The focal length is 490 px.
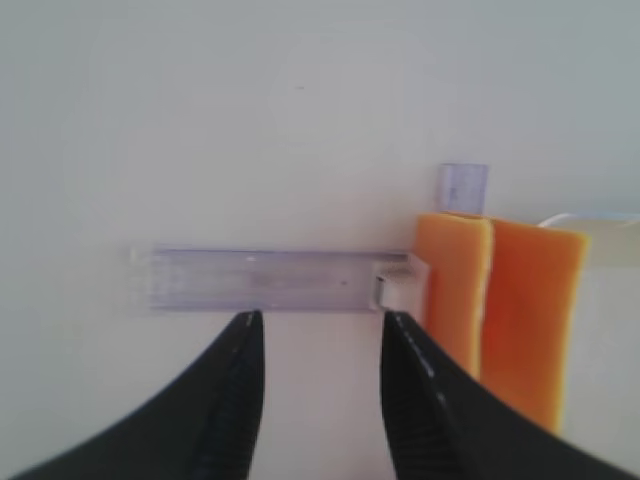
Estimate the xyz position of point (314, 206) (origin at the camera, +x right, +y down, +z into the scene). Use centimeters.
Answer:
(-0.4, -0.7, 26.6)

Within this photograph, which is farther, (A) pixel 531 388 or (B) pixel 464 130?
(B) pixel 464 130

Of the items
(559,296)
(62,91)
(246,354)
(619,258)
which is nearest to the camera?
(246,354)

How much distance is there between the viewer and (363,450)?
286 millimetres

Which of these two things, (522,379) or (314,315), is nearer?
(522,379)

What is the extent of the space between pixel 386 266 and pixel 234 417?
195 mm

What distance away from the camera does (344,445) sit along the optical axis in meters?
0.285

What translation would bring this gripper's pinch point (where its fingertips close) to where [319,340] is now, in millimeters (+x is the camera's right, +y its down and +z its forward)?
(-2, 41, 155)

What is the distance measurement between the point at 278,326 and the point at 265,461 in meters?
0.079

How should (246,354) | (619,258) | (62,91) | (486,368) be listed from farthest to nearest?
(619,258)
(62,91)
(486,368)
(246,354)

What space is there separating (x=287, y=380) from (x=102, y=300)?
0.109 meters

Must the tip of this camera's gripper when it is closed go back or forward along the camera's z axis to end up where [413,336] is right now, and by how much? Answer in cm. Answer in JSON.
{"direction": "back", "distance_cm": 1.9}

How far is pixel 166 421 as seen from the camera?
71 mm

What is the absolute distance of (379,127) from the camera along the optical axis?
0.264 meters

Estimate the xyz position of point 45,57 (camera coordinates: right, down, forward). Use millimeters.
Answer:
(-137, -80, 245)

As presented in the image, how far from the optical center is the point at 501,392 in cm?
20.9

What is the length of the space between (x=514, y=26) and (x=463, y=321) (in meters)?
0.169

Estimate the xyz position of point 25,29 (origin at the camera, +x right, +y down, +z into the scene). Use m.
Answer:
(-0.145, -0.093, 0.242)

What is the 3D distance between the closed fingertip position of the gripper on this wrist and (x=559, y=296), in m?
0.106

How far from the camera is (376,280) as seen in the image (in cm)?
24.9

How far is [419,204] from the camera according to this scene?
0.271m

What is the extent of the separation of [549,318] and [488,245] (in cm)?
4.1

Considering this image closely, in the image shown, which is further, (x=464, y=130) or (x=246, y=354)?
(x=464, y=130)

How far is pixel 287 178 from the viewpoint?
0.864ft

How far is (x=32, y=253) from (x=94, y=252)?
0.100 ft

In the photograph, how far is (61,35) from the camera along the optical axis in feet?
0.801

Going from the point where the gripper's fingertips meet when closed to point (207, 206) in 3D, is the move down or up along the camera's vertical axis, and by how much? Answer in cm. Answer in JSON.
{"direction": "up", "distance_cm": 3.4}
